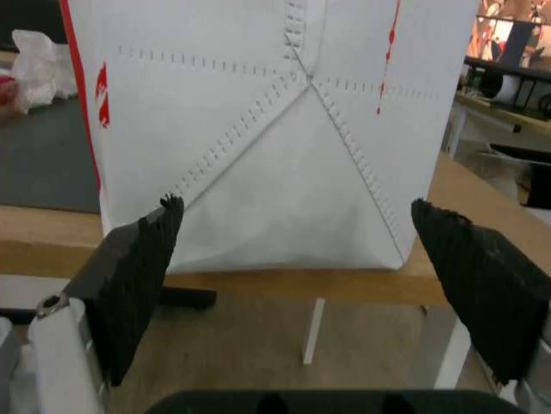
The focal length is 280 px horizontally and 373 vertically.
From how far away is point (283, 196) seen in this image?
0.16 metres

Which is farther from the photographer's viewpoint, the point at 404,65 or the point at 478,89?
the point at 478,89

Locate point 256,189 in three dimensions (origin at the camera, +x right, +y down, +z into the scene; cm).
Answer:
(-1.2, -0.7, 16.0)

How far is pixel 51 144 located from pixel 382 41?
1.085 feet

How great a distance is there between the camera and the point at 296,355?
3.746 ft

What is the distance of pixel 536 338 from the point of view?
0.08 meters

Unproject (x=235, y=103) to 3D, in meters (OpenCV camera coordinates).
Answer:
(-0.022, -0.040, 0.146)

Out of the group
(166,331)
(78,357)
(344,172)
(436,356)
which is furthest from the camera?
(166,331)

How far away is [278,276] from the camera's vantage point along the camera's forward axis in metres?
0.20

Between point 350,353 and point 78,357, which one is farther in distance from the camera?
point 350,353

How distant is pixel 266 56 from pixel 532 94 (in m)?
1.39

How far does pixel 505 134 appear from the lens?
3.597 ft

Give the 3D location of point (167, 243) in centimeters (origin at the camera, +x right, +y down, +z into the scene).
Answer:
(-4.4, 1.1, 11.4)

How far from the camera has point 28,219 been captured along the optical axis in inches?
7.92

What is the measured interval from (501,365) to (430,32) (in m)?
0.13

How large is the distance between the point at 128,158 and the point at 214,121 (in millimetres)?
50

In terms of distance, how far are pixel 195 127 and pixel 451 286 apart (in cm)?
12.9

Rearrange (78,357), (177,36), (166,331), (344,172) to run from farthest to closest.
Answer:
1. (166,331)
2. (344,172)
3. (177,36)
4. (78,357)

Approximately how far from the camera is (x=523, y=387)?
0.08 metres

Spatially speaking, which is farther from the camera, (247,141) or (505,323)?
(247,141)

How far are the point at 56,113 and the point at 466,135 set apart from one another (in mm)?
1431

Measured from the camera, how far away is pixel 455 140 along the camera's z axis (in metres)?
1.28

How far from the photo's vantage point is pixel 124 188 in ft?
0.51
